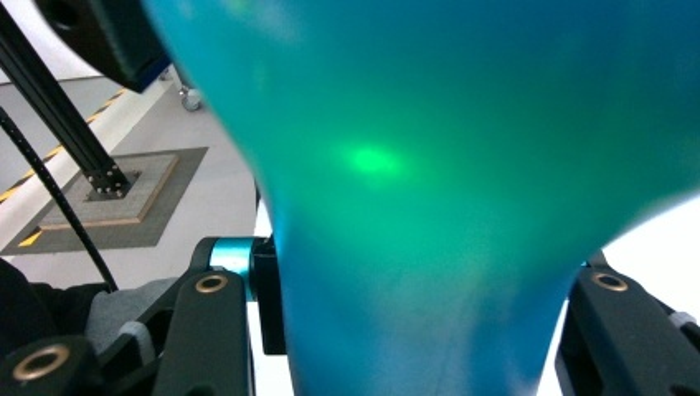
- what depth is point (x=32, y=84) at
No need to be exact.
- 144cm.
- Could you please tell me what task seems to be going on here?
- A gripper seems to be holding or reaching around a smooth blue-green object.
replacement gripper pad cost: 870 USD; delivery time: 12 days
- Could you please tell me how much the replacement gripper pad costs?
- 870 USD
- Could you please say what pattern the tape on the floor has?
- Yellow and black diagonal stripes
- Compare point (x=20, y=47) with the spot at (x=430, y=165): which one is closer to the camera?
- The spot at (x=430, y=165).
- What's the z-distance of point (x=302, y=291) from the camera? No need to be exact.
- 6cm.
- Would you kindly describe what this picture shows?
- A large, glossy blue-green object fills the view between black gripper parts, with a grey floor, a dark post on a base and striped floor tape at the left.
